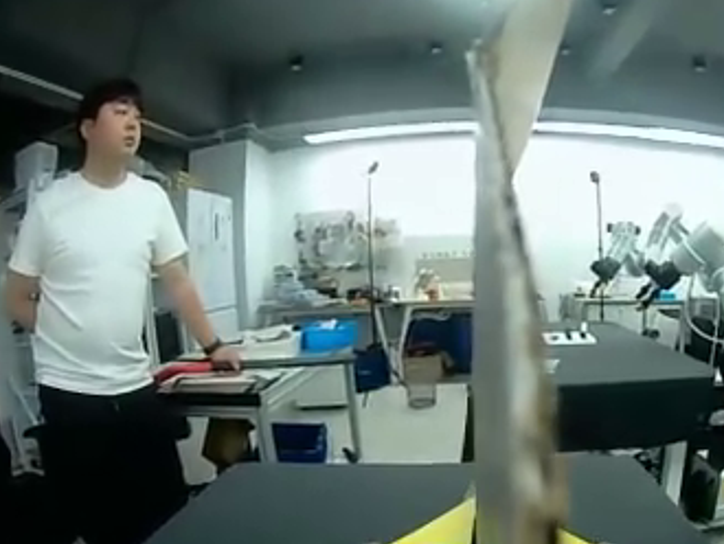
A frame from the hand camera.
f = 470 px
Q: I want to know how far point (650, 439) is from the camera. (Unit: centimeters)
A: 97.0 centimeters.
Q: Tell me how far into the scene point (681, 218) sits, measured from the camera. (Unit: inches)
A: 74.1 inches.
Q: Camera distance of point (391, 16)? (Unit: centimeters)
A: 366.3 centimeters.
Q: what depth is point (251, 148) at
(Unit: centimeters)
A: 454.1 centimeters.
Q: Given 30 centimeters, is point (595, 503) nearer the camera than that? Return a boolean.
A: False
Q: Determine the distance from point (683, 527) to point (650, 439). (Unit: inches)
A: 28.4 inches.
